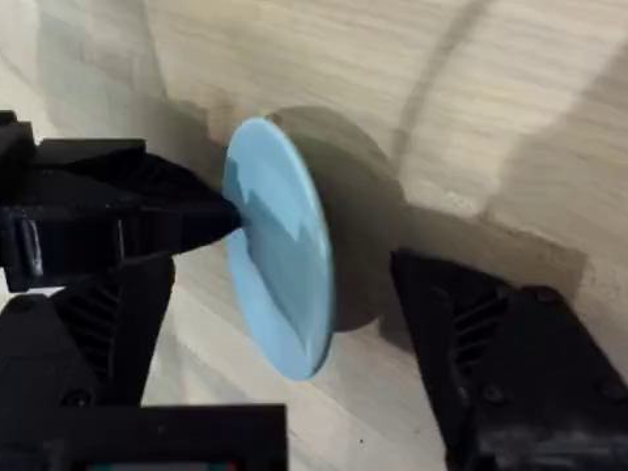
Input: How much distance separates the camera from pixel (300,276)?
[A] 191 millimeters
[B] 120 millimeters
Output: [A] 191 millimeters
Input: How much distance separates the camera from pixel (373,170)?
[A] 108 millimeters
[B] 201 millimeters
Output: [B] 201 millimeters
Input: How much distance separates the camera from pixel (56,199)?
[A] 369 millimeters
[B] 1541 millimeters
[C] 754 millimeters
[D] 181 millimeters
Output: [D] 181 millimeters
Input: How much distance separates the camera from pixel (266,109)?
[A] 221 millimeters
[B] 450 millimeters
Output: [A] 221 millimeters
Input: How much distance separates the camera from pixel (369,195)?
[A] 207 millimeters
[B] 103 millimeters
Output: [A] 207 millimeters
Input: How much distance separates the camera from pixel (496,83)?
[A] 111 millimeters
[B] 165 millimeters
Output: [B] 165 millimeters
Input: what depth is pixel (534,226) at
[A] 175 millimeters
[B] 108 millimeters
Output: [A] 175 millimeters
